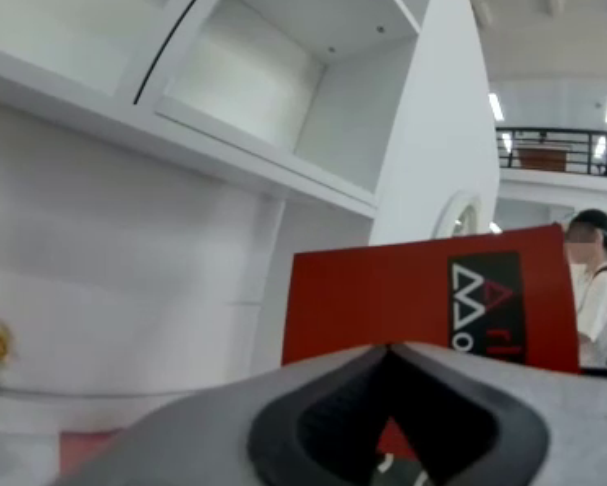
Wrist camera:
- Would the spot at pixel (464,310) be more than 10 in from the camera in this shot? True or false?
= false
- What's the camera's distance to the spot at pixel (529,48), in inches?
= 82.4
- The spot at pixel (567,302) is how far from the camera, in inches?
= 4.0
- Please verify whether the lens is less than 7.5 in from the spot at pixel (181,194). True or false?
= false
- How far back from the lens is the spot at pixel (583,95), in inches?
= 74.9
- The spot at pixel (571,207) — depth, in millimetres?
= 2049
